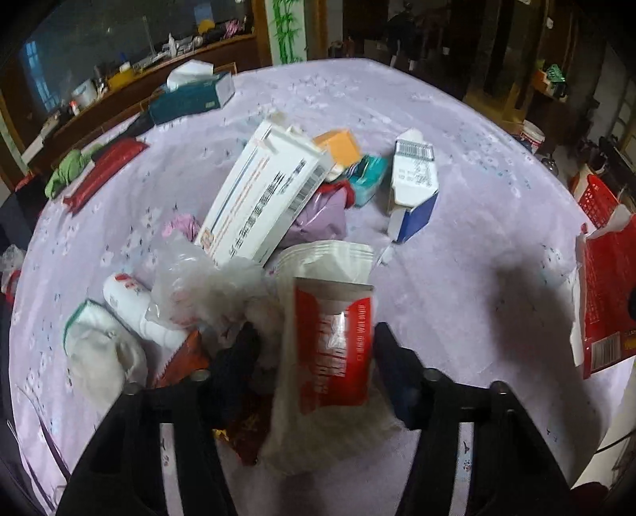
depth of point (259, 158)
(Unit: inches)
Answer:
Estimated at 5.3in.
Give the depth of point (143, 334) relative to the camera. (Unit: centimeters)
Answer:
About 12.4cm.
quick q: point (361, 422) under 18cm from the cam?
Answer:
Yes
